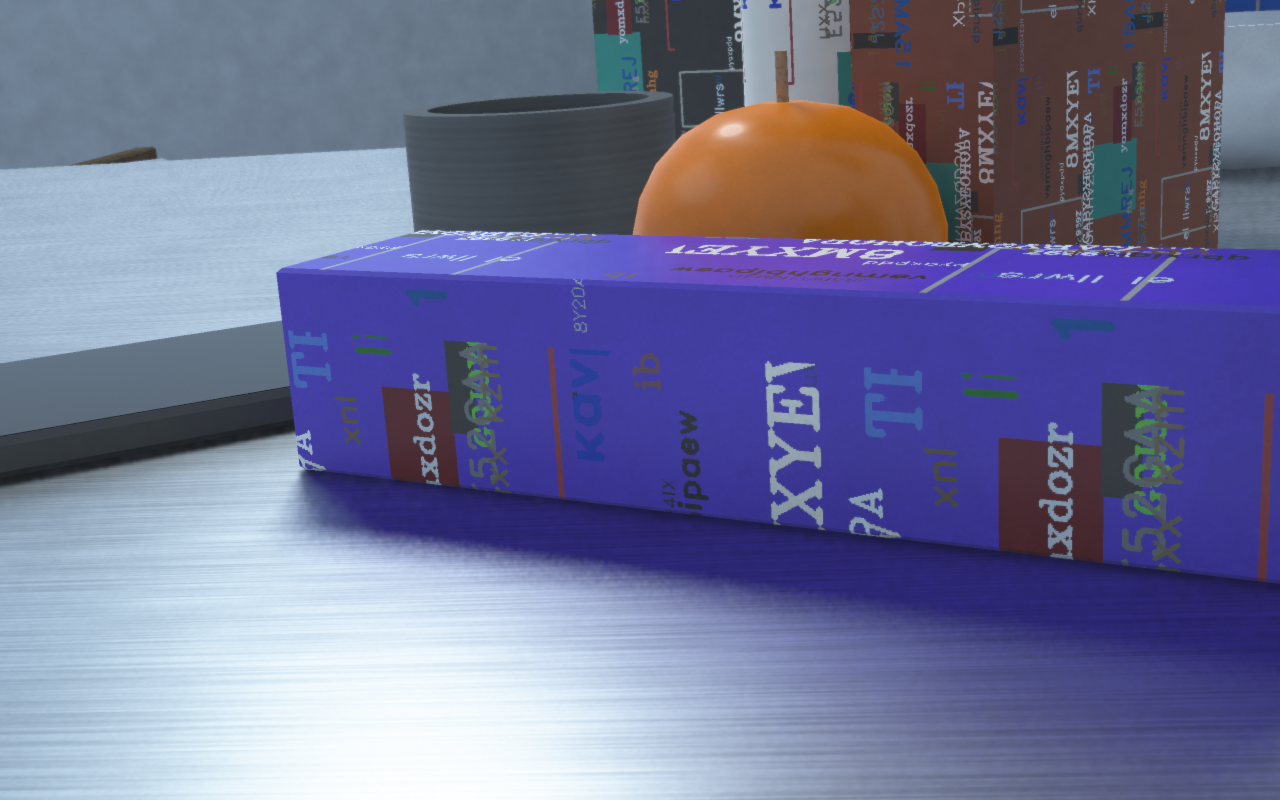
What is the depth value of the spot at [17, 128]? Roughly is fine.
3279 mm
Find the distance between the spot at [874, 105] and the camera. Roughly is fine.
345 mm
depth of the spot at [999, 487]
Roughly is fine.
231 mm
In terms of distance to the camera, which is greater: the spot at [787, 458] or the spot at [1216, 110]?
The spot at [1216, 110]
